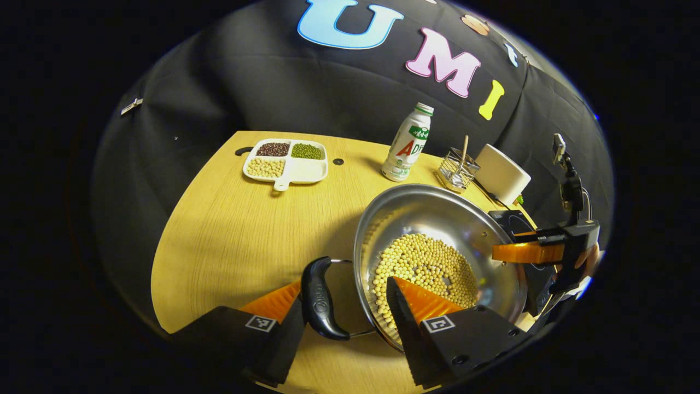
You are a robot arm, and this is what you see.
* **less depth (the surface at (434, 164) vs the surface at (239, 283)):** the surface at (239, 283)
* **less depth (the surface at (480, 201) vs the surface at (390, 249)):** the surface at (390, 249)
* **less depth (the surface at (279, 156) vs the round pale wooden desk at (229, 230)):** the round pale wooden desk at (229, 230)
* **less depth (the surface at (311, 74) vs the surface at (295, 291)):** the surface at (295, 291)
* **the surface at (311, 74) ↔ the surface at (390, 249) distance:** 54.6cm
